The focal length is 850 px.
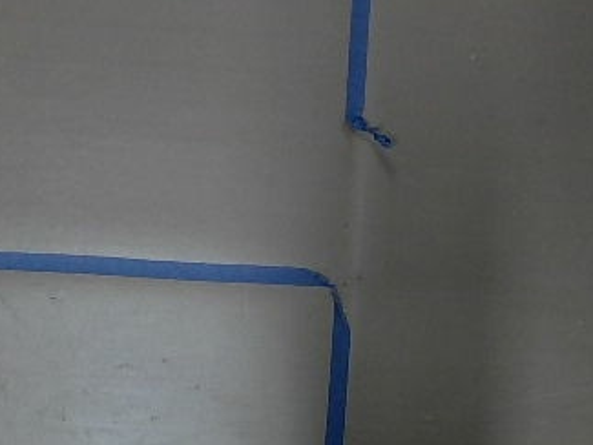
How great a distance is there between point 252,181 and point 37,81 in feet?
0.425

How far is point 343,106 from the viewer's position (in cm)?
46.4

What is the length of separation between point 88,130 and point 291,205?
118 mm

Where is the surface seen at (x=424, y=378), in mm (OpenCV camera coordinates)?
(71, 87, 468)

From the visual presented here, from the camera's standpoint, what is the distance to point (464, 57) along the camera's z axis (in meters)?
0.464

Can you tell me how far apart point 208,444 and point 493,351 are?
166mm

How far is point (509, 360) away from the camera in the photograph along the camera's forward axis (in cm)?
46.8

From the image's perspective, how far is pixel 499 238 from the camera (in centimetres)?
46.6

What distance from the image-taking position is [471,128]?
46.5cm

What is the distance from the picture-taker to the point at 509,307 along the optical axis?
467mm

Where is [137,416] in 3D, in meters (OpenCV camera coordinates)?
(-0.088, 0.108, 0.467)

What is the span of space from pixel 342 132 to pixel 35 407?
0.229m

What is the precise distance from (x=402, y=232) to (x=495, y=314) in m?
0.069

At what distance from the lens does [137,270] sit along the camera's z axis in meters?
0.465

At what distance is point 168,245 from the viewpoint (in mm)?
465

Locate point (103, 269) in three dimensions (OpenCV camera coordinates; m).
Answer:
(-0.107, 0.026, 0.465)

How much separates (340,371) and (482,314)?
0.084m

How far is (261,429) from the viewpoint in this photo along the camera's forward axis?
1.534ft
